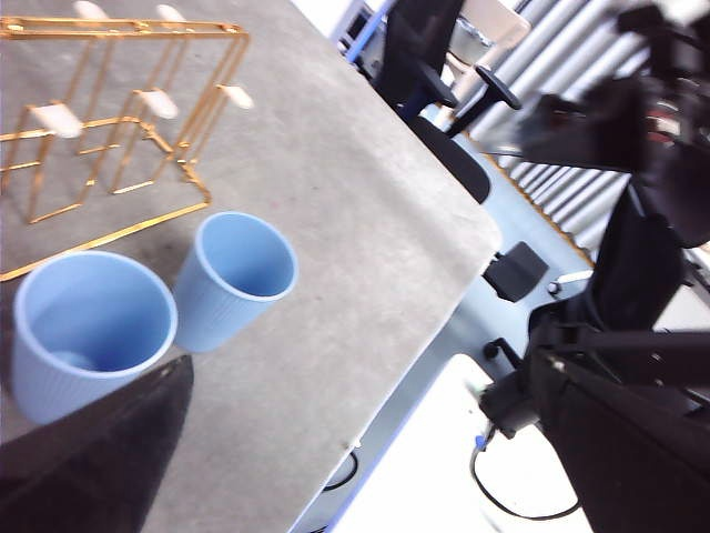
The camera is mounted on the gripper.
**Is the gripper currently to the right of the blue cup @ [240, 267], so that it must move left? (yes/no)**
Yes.

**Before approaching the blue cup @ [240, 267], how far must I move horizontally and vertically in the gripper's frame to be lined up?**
Left: 105 millimeters, down: 79 millimeters.

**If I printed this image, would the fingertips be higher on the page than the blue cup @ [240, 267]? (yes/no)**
No.

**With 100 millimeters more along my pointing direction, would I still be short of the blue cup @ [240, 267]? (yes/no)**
Yes.

